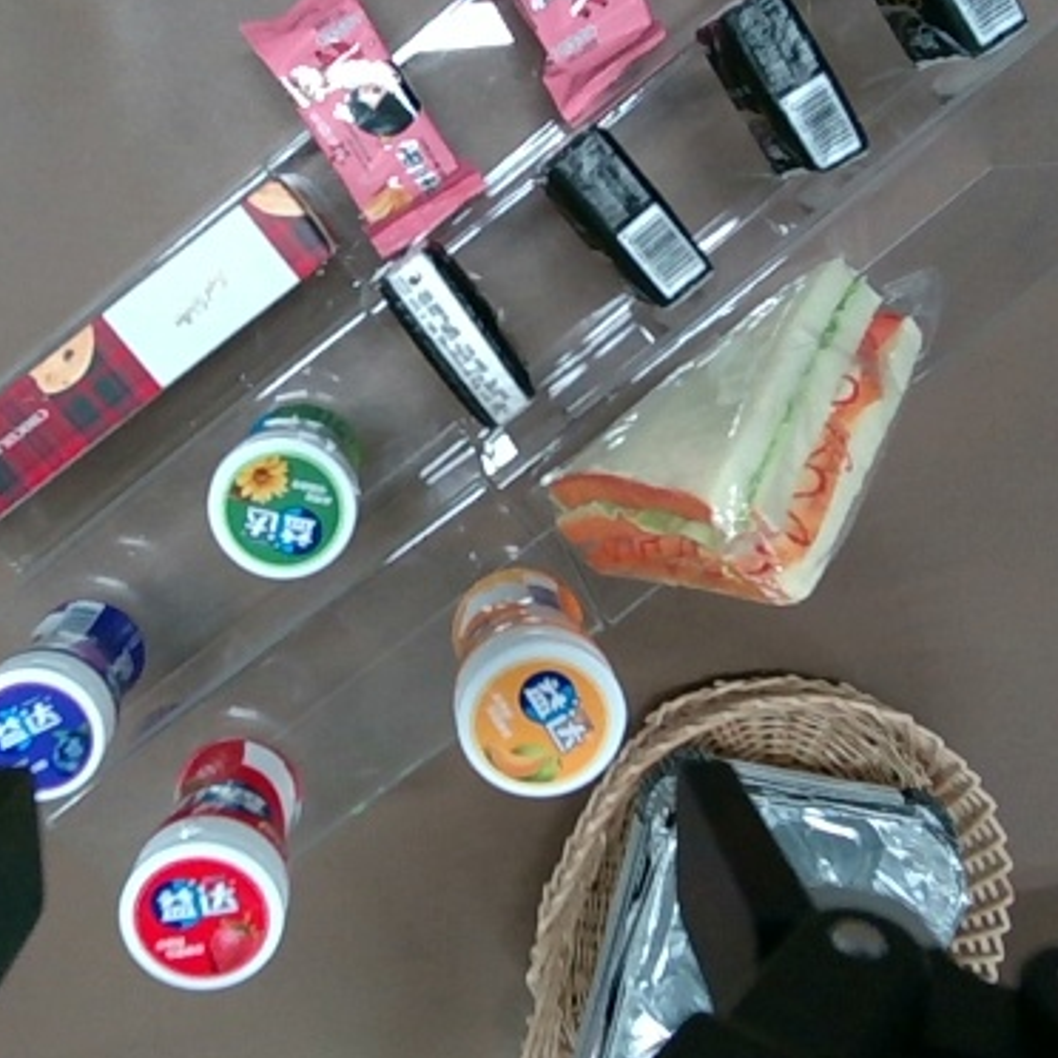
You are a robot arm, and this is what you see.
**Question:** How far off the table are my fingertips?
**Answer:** 0.416 metres

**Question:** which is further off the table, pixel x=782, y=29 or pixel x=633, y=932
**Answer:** Pixel x=782, y=29

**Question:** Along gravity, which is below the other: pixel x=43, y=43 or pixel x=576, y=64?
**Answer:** Pixel x=43, y=43

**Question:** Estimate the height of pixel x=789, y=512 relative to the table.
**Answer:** 0.236 metres

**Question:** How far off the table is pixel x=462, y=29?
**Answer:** 0.000 metres

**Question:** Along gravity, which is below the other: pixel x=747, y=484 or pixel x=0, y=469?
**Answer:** Pixel x=0, y=469

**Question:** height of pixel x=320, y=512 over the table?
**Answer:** 0.168 metres

